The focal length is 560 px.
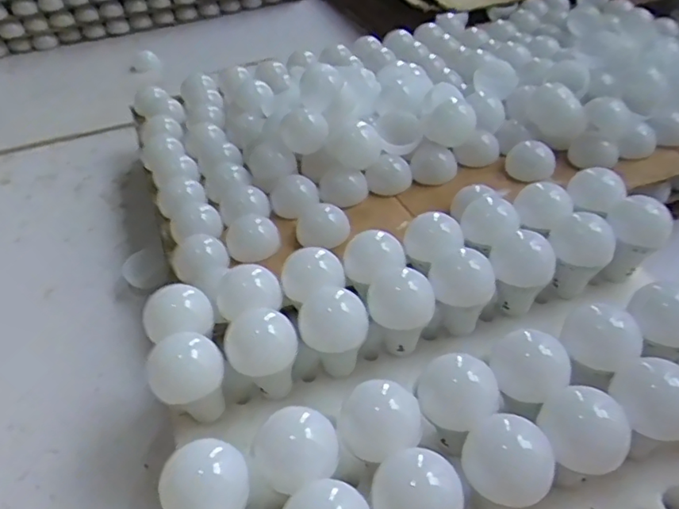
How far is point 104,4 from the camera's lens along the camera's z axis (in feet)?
5.044

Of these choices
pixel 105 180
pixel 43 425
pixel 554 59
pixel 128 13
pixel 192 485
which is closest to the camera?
pixel 192 485

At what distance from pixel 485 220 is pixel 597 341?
196 mm

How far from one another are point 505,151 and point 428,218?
280 mm

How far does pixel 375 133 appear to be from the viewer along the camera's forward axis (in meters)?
0.760

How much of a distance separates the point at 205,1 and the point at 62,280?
108.4cm

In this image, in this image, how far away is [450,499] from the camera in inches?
15.62

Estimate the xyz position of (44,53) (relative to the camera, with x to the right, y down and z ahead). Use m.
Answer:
(-0.808, -0.551, 1.556)

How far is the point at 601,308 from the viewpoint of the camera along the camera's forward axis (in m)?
0.508

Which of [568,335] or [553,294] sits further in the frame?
[553,294]

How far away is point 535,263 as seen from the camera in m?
0.578

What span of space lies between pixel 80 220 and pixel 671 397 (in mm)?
880

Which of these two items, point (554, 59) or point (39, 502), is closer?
point (39, 502)

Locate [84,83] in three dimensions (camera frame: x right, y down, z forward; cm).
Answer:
(-66.1, -44.3, 147.1)

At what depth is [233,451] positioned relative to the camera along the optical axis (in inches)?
17.00

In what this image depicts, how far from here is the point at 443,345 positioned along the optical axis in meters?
0.606

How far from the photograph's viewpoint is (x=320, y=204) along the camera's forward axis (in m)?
0.726

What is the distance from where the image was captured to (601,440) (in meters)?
0.425

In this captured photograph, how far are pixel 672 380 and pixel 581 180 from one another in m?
0.294

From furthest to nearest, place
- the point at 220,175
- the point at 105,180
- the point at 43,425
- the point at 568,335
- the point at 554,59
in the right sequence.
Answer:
the point at 105,180 > the point at 554,59 > the point at 220,175 > the point at 43,425 > the point at 568,335

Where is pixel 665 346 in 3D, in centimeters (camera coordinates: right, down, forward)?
(29.4, 8.3, 50.6)

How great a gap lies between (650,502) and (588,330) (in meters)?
0.149

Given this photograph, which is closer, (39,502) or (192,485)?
(192,485)
